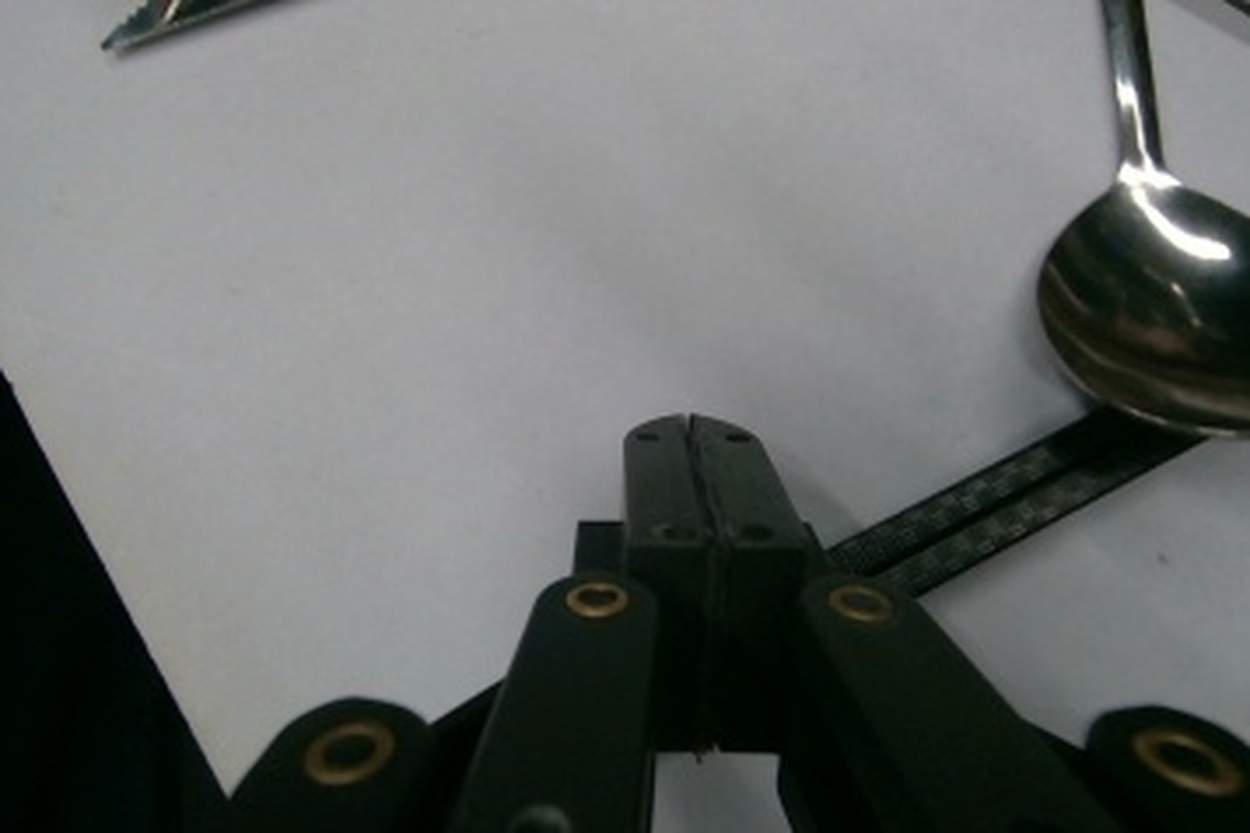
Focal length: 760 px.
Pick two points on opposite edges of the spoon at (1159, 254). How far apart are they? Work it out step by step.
Actual size ≈ 3.2 cm
Opposite edges: (1048, 332), (1229, 206)
Size in pixels = √((1229 - 1048)² + (332 - 206)²) = 221 px
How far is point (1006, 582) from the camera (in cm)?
10.3
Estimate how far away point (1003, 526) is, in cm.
10.3
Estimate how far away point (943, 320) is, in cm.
11.5
